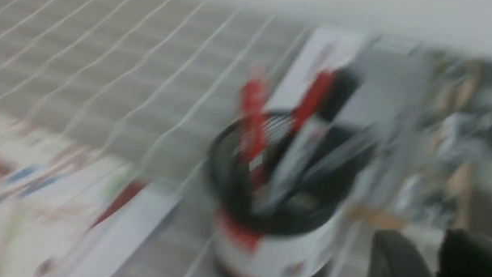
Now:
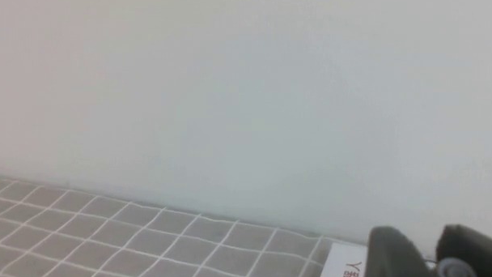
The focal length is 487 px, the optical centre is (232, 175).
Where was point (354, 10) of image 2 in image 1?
out of view
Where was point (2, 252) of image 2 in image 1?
[21, 32]
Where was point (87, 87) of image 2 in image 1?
out of view
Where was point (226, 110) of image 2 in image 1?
out of view
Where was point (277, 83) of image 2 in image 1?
out of view
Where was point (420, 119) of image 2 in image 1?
out of view
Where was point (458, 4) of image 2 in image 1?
out of view
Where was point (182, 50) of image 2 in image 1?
out of view
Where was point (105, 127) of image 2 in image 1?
out of view
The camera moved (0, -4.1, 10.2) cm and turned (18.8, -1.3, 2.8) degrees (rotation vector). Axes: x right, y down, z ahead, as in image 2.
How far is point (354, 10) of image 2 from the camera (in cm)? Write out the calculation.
Same point in image 1: out of view, so can't triangulate
Depth ~ 39.2 cm
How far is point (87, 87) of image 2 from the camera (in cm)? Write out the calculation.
Same point in image 1: out of view, so can't triangulate
Depth ~ 54.9 cm
